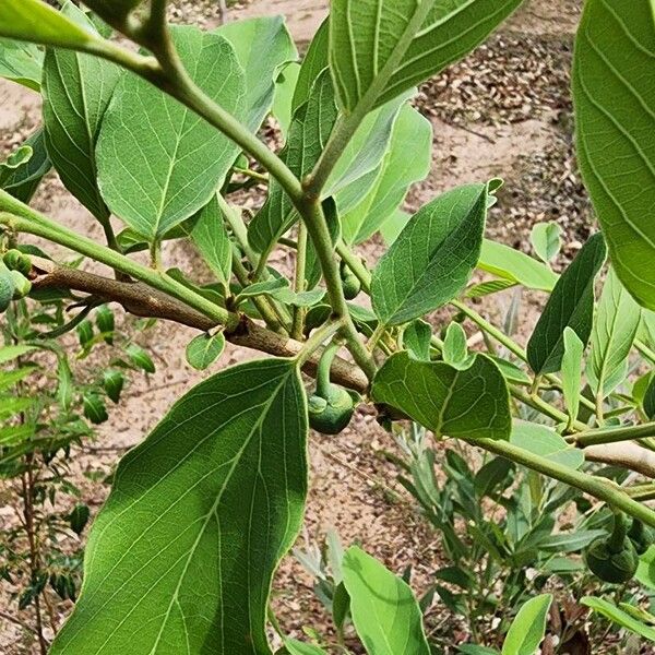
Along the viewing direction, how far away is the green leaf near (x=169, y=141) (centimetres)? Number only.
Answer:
50.4
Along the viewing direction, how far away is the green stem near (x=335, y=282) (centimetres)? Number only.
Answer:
44.1
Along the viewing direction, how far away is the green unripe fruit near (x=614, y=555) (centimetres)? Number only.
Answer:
55.2
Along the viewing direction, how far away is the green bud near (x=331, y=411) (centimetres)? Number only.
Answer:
46.5
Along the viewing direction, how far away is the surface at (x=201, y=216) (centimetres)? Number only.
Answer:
51.0
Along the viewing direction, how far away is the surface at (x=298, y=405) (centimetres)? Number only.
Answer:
45.6
